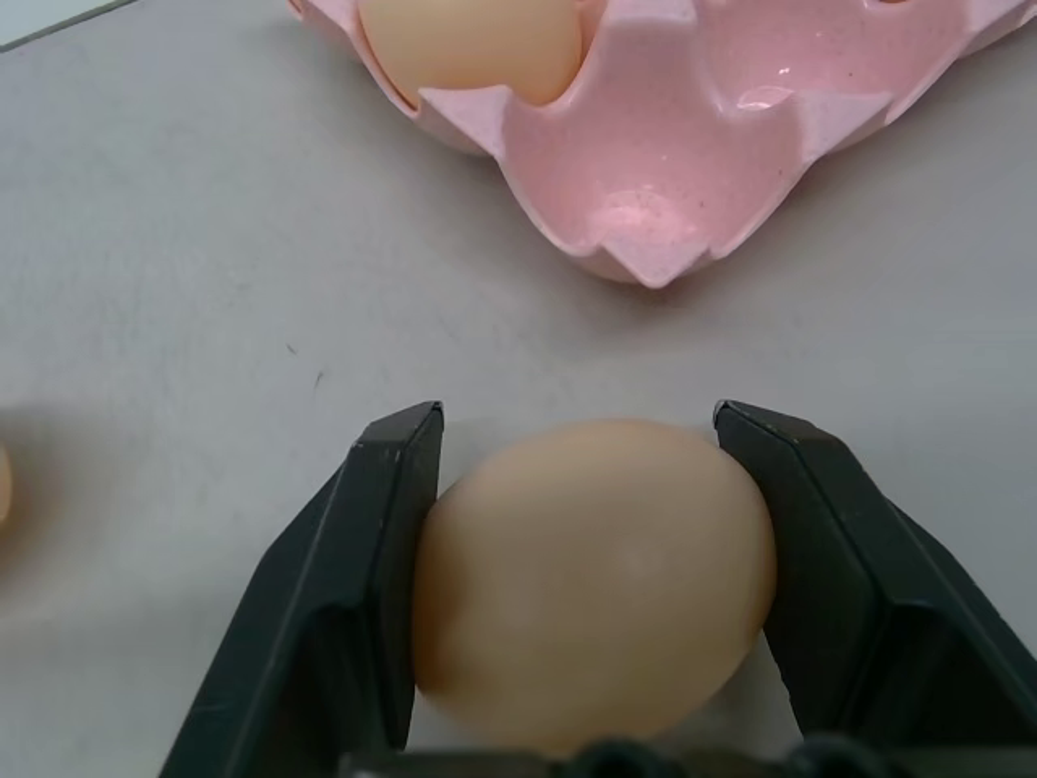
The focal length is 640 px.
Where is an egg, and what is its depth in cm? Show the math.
Position in the image: (595, 566)
Endpoints: (415, 587), (773, 587)
Apparent span = 773 − 415 = 358 px
Actual span ≈ 4.3 cm
Depth = focal length × actual span ÷ apparent span = 640 × 4.3 ÷ 358 = 7.7 cm
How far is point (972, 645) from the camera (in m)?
0.059
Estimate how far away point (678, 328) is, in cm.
11.6
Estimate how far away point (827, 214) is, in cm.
12.6
